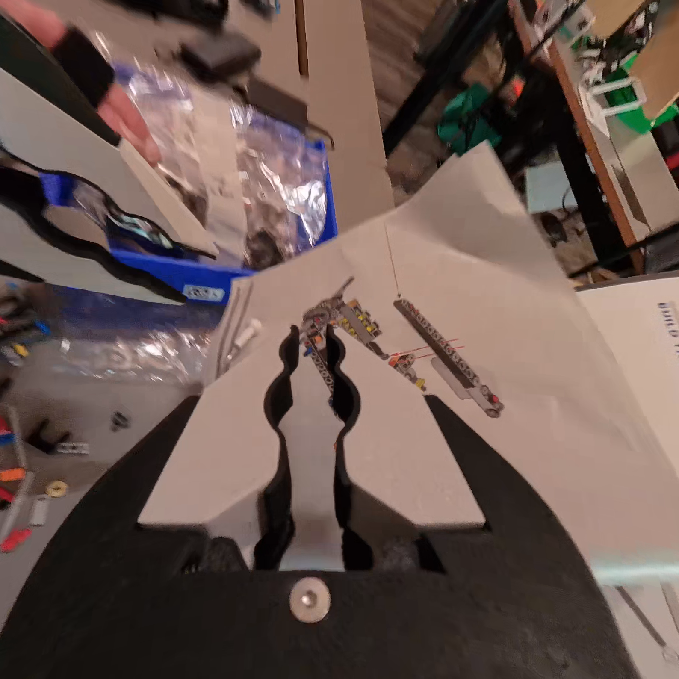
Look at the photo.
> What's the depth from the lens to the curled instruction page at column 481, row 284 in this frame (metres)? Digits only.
0.186
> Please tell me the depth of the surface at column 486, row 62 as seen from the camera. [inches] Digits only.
135.5
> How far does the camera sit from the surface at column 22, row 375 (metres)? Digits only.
0.295
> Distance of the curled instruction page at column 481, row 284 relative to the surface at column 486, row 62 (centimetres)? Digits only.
427.2
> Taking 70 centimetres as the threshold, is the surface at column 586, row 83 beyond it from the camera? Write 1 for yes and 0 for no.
1
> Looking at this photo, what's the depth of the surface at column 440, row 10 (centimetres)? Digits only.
271.3
